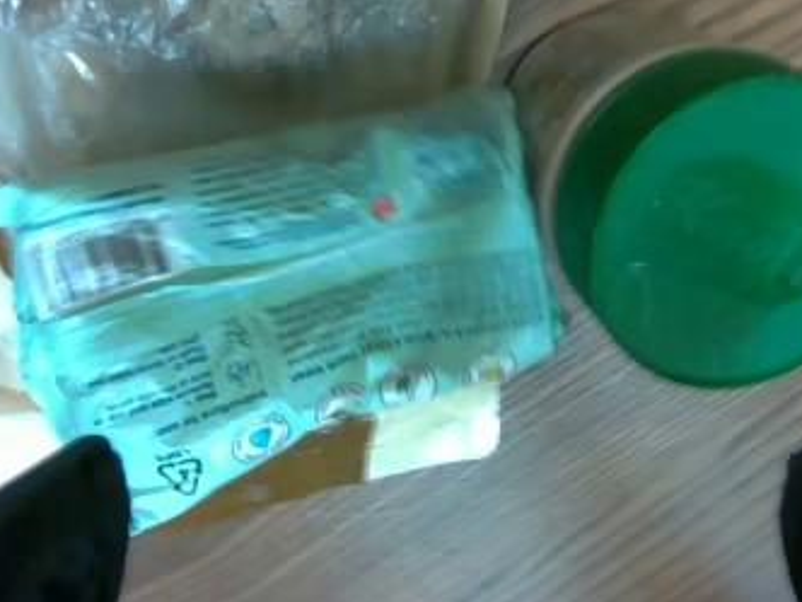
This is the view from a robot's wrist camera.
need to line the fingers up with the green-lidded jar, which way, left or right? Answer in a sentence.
To bring the tool in line with the green-lidded jar, nudge it right.
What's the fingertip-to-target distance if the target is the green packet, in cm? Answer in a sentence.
Right now, the green packet is 8.0 centimetres from the gripper tips.
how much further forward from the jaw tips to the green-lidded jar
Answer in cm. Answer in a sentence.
The approach depth from the fingertips to the green-lidded jar is about 6.2 centimetres.
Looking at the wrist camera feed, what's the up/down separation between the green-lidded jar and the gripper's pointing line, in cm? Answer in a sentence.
The gripper-frame vertical offset from the gripper line to the green-lidded jar comes out to 1.4 centimetres up.
